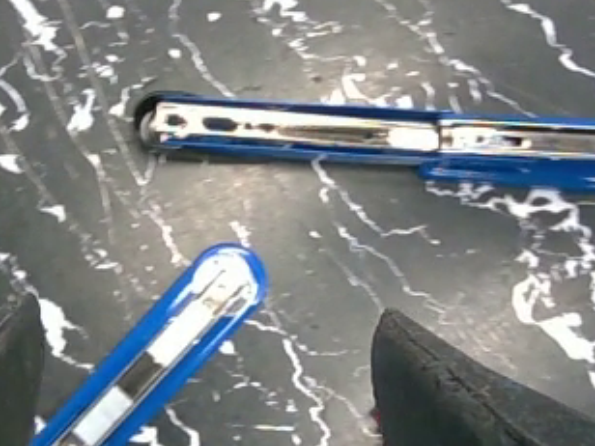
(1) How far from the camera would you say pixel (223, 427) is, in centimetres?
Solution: 35.9 centimetres
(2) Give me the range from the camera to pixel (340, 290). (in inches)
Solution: 14.6 inches
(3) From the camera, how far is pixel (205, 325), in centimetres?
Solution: 33.2 centimetres
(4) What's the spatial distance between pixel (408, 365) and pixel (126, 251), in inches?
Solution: 10.1 inches
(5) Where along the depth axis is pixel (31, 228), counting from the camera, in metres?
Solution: 0.355 metres
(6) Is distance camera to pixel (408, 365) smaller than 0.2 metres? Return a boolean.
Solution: true
